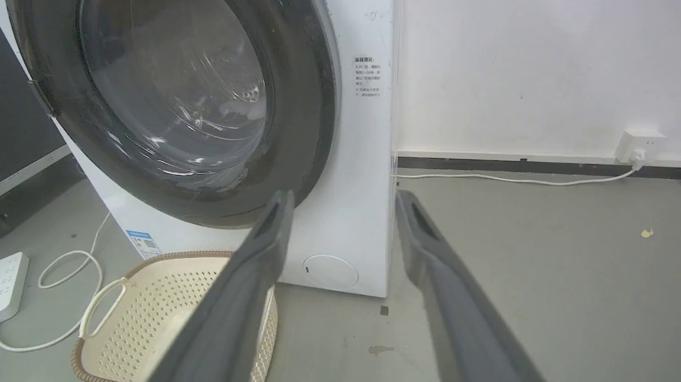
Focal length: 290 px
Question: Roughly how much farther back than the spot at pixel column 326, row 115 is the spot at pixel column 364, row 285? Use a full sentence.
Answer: In this image, the spot at pixel column 364, row 285 is behind the spot at pixel column 326, row 115 by roughly 10.3 inches.

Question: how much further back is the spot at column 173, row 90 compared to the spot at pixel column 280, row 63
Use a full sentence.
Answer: With the spot at pixel column 280, row 63 set to zero depth, the spot at column 173, row 90 sits at 5.6 inches.

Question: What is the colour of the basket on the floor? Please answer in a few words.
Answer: Cream with a brown rim

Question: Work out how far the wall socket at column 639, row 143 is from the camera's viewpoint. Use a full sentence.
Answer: Relative to the camera, the wall socket at column 639, row 143 sits at a depth of 31.3 inches.

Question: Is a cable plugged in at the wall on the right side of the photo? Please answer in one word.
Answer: Yes

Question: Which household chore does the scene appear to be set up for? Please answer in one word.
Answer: Laundry

